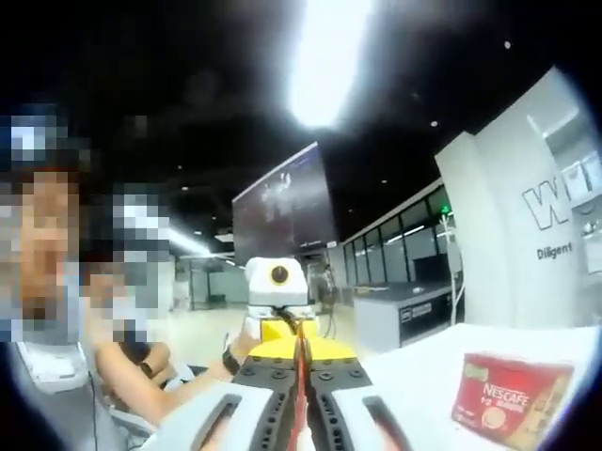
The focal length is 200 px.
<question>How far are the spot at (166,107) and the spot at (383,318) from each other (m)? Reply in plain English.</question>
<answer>The distance from the spot at (166,107) to the spot at (383,318) is 3.21 m.</answer>
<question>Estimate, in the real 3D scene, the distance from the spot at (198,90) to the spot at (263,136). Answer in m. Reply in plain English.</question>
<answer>The distance of the spot at (198,90) from the spot at (263,136) is about 0.90 m.</answer>
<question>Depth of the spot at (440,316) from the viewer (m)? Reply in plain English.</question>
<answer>From the lens, the spot at (440,316) is about 1.86 m away.</answer>
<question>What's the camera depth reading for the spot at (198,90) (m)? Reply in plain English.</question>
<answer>Relative to the camera, the spot at (198,90) sits at a depth of 1.16 m.</answer>
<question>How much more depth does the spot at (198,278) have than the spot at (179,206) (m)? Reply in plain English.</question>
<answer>Taking the spot at (179,206) as the reference, the spot at (198,278) is farther away by 1.57 m.</answer>
